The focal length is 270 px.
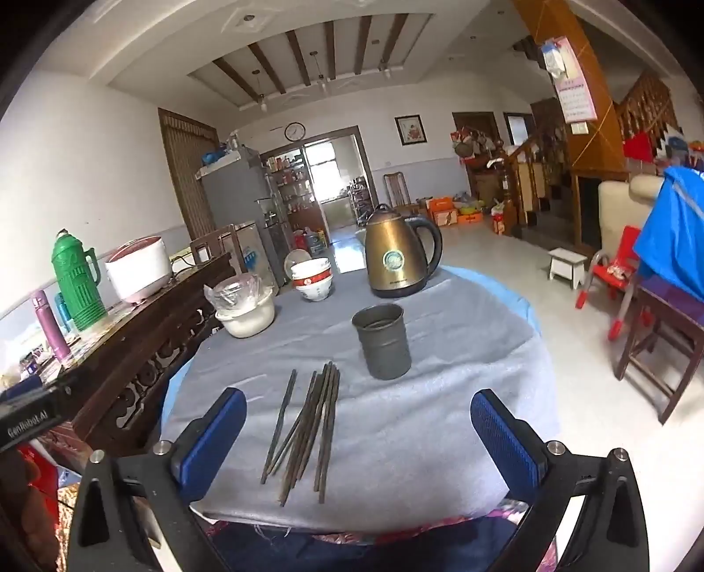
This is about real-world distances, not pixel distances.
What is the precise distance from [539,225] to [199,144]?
4.350 meters

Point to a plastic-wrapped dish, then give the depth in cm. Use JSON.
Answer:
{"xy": [247, 308], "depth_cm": 67.5}

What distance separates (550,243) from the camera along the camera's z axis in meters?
2.169

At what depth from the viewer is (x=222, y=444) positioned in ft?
0.274

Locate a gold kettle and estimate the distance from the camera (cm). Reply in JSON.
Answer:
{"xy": [396, 260], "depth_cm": 65.5}

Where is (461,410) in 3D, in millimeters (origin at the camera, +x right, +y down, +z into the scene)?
(139, 131, 321)

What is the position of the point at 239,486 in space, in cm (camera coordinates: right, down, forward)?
(-15.4, 23.2, 27.8)

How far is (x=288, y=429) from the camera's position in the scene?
1.223ft

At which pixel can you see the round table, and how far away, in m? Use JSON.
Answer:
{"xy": [440, 422], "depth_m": 0.315}

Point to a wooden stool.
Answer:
(660,334)

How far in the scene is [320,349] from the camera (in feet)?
1.864

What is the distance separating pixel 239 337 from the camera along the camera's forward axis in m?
0.719

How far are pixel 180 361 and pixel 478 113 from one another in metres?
5.827

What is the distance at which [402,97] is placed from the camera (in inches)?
146.16

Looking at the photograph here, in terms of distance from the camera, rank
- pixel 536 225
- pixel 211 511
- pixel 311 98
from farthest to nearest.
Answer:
pixel 311 98 > pixel 536 225 > pixel 211 511

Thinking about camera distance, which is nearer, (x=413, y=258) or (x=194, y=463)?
(x=194, y=463)

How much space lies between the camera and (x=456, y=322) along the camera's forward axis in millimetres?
515

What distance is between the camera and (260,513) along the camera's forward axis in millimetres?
238

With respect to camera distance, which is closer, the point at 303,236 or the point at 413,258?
the point at 413,258

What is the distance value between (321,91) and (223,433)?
4813 millimetres

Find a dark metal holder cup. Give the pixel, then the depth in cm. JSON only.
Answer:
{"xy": [384, 341], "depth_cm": 39.6}

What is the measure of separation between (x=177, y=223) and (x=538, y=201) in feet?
13.281
